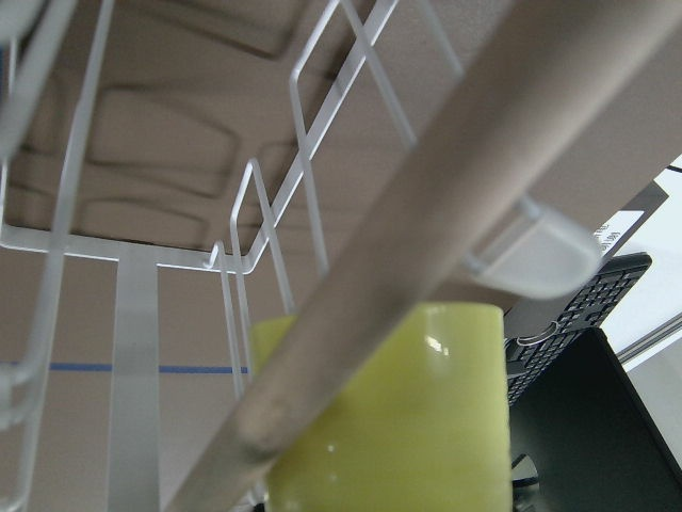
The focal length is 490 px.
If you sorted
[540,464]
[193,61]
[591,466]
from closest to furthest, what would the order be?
1. [193,61]
2. [591,466]
3. [540,464]

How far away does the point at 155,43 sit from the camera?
199 millimetres

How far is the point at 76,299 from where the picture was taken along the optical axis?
0.301m

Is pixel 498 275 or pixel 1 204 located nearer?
pixel 498 275

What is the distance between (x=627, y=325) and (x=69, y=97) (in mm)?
884

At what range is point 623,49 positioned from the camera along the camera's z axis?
0.137ft

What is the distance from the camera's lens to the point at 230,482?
0.102 metres

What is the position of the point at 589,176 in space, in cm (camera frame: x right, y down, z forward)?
(16.9, -5.3, 33.7)

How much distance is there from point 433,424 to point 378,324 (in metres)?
0.046

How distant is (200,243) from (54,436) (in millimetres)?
265

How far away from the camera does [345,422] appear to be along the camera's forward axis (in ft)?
0.341

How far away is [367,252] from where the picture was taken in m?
0.063

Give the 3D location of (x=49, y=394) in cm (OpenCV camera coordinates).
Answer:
(-22.1, 10.6, 37.1)

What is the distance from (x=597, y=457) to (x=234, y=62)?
1.484 ft

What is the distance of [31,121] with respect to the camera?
0.211 meters

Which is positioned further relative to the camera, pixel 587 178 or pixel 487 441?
pixel 587 178

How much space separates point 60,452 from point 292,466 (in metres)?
0.435

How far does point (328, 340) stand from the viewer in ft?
0.233

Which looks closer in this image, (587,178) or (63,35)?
(63,35)

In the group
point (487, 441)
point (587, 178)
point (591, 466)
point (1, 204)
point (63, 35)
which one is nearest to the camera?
point (487, 441)

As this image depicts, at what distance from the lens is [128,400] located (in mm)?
216

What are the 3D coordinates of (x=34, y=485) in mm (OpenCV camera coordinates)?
(-305, 230, 486)

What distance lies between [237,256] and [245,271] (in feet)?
0.063
